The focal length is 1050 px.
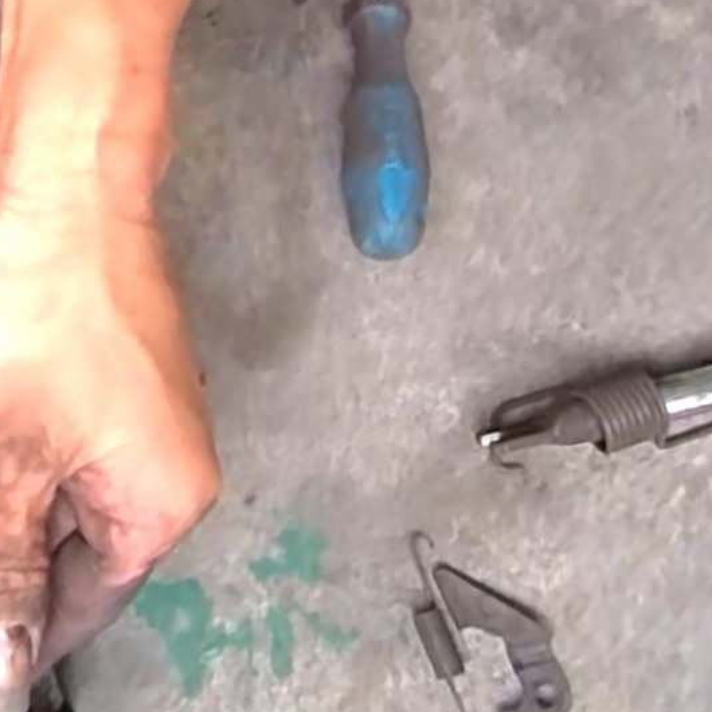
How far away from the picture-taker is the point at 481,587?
0.328 metres

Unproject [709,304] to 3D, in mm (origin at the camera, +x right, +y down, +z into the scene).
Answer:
(120, -18, 362)

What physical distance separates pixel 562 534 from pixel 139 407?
155 millimetres

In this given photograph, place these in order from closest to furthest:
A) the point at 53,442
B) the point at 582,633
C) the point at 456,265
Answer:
the point at 53,442, the point at 582,633, the point at 456,265

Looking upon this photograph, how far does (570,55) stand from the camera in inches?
15.42

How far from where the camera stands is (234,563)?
0.330 m

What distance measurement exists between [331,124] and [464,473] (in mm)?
134

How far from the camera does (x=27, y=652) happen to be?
0.254 m

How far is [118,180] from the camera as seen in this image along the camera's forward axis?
0.807ft

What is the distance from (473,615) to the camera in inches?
12.76

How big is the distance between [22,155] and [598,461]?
20.4 centimetres

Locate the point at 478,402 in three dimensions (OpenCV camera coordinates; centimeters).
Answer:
(4.0, 1.5, 34.9)

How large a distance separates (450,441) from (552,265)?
73mm

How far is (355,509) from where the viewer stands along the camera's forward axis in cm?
33.6

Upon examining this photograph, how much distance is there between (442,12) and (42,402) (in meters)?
0.240

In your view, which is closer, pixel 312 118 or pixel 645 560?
pixel 645 560

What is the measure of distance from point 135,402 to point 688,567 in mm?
189

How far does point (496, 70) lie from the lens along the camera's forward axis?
15.29 inches

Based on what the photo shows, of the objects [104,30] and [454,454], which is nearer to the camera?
[104,30]

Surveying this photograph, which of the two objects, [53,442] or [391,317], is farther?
[391,317]

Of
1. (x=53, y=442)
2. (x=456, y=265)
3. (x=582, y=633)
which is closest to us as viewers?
(x=53, y=442)

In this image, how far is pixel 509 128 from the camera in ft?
1.255

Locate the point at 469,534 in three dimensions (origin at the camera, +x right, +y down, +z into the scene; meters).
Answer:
(0.035, 0.056, 0.336)
